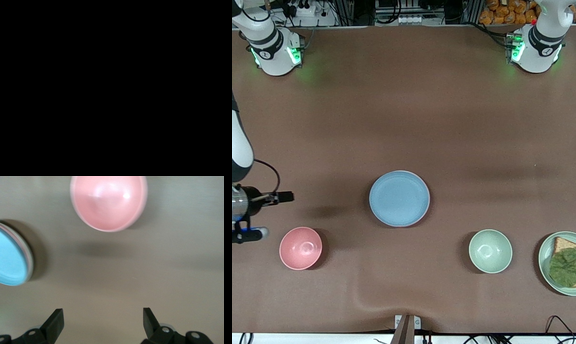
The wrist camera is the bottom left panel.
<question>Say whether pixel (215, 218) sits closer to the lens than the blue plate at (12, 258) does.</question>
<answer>Yes.</answer>
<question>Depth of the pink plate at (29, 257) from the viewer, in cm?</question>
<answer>I'd say 37.6 cm.</answer>
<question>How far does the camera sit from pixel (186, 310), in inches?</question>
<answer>Roughly 14.9 in from the viewpoint.</answer>
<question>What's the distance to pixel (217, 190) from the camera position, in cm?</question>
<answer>The camera is 25.9 cm from pixel (217, 190).</answer>
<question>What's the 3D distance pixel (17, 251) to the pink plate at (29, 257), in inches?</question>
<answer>Straight line: 1.4 in.</answer>
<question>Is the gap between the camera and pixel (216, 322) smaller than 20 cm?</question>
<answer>No.</answer>
